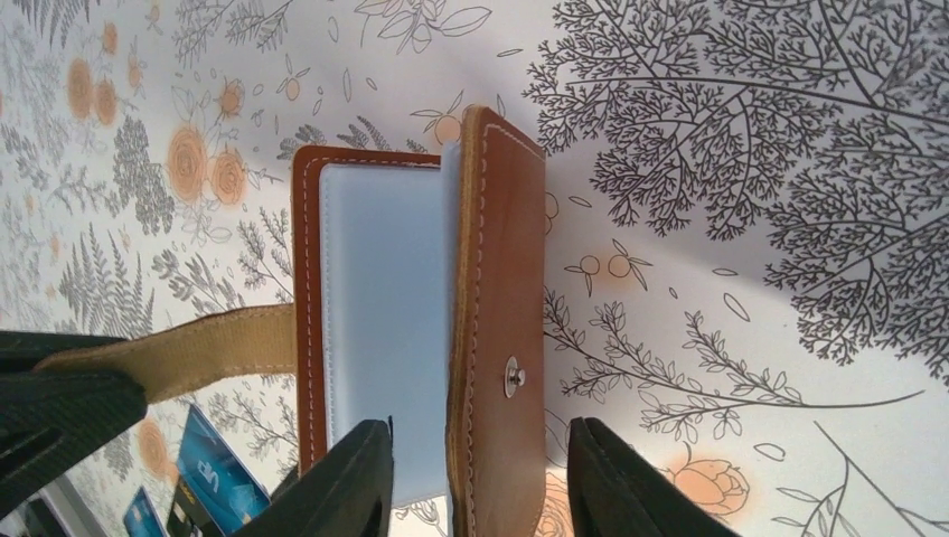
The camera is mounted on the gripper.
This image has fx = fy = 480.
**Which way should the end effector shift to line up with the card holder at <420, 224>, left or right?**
left

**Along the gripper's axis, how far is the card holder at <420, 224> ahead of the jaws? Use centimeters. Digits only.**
4.5

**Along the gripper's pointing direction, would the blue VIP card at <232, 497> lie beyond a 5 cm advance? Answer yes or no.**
Yes

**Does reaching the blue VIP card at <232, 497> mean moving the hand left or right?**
left

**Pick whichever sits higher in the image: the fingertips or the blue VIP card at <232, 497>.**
The fingertips

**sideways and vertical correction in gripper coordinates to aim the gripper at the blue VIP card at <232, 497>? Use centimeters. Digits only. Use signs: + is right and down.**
-14.4, 16.0

